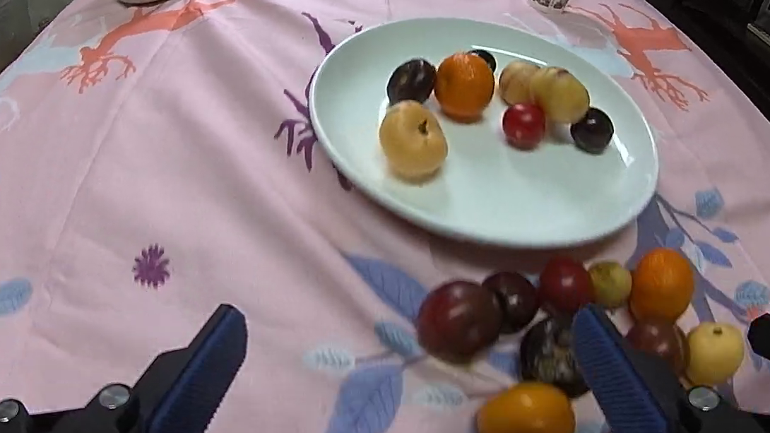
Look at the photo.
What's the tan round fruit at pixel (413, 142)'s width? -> Around 3.8 centimeters across.
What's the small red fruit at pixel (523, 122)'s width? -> Around 3.1 centimeters across.
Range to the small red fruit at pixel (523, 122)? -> 29.1 centimeters from the camera.
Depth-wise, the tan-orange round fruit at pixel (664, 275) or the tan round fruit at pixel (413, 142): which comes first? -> The tan-orange round fruit is in front.
